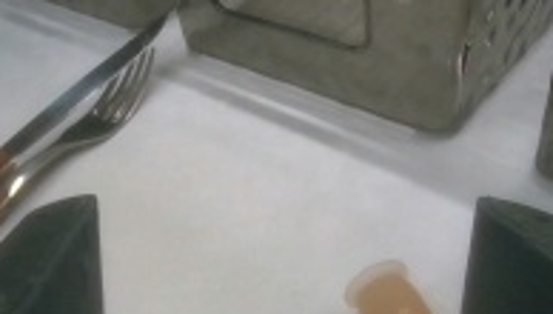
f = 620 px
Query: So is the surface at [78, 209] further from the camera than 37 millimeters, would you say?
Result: Yes
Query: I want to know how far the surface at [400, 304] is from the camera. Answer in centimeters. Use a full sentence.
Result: The z-distance from the camera to the surface at [400, 304] is 17.8 centimeters.
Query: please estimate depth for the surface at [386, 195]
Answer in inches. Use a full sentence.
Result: The estimated depth of the surface at [386, 195] from the camera is 9.1 inches.
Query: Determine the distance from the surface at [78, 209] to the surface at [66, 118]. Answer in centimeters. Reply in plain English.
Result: Straight-line distance, the surface at [78, 209] to the surface at [66, 118]: 19.9 centimeters.
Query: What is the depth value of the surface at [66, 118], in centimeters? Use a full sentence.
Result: The distance between the lens and the surface at [66, 118] is 27.7 centimeters.
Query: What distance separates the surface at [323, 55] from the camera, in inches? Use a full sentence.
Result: The distance from the camera to the surface at [323, 55] is 10.2 inches.
